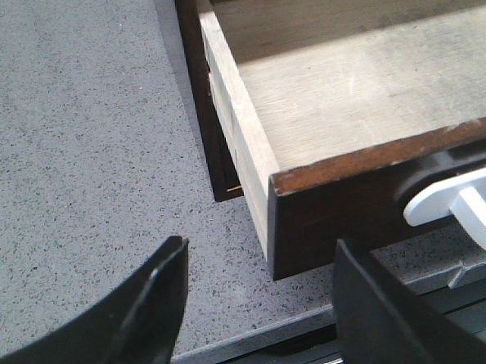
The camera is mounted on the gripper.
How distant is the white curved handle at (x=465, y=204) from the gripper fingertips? 93 millimetres
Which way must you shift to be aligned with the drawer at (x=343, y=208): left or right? right
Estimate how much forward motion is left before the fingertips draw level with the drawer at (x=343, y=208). 40 millimetres
